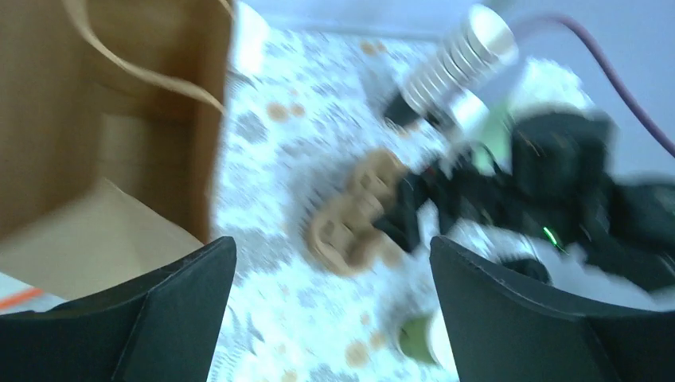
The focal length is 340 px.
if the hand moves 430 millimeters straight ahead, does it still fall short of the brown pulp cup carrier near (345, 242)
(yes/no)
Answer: no
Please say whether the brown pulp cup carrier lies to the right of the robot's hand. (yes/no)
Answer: yes
